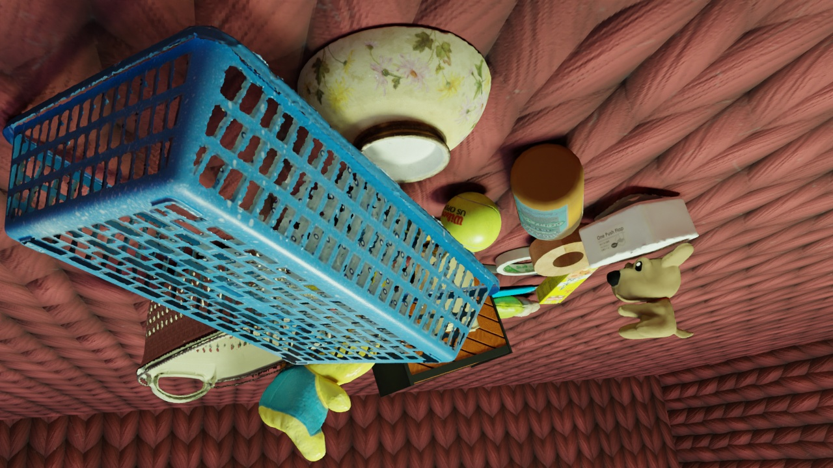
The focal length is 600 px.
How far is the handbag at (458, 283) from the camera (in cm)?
77.6
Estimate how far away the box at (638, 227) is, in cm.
73.2
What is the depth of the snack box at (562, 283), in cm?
94.6
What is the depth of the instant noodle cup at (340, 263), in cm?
71.1
